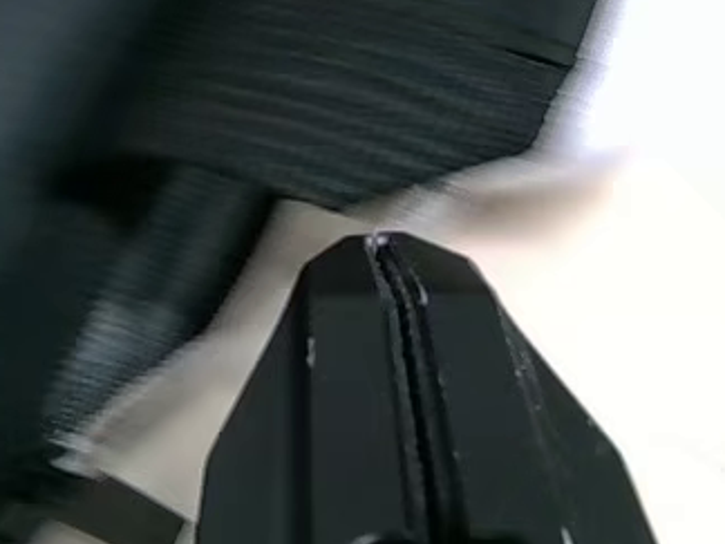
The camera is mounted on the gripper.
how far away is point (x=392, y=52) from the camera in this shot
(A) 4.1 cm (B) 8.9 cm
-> B
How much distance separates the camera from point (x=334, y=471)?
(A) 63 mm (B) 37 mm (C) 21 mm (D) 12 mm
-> A
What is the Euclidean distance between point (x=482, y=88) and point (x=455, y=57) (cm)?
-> 0.4 cm
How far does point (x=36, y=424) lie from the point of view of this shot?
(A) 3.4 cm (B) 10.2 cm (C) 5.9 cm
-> B
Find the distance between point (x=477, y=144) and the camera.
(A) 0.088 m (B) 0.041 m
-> A
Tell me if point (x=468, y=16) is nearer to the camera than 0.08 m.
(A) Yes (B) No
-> B
